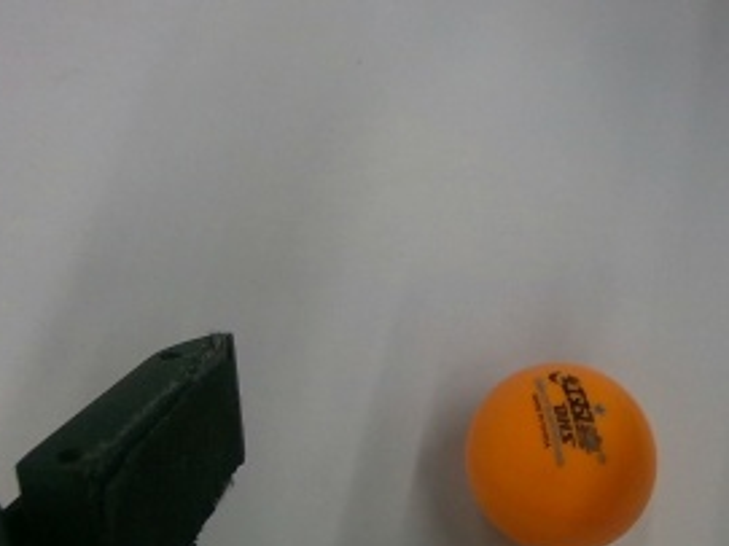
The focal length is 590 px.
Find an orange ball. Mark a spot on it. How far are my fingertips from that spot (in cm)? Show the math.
Where the fingertips would meet: pixel (493, 361), depth ≈ 11.4 cm
Orange ball: pixel (560, 437), depth ≈ 10.9 cm
Ahead = object depth - fingertip depth = 10.9 - 11.4 = -0.5 cm
Right of the fingertips ≈ 1.2 cm
Down from the fingertips ≈ 1.4 cm
Distance = √(ahead² + right² + down²) = √((-0.5)² + 1.2² + 1.4²) = 1.9 cm
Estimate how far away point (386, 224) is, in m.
0.164
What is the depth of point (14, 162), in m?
0.166
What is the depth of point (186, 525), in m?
0.075
